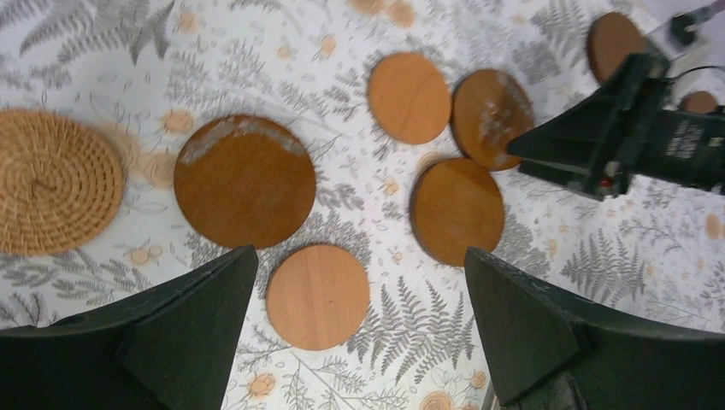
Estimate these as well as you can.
If the scuffed round brown wooden coaster at x=409, y=96 were picked up and set down at the orange-brown coaster at x=245, y=171, which way would it have moved across the image: left or right?
Left.
In this photo, is the woven rattan round coaster at x=61, y=170 on the left or the right side of the gripper?
Left.
quick one: in the image, would the orange-brown coaster at x=245, y=171 go down or up to get to the scuffed round brown wooden coaster at x=409, y=96?
Up.
Does 6 centimetres of forward motion undershoot the orange-brown coaster at x=245, y=171, in terms of where the gripper's fingertips end up? Return a boolean.
True
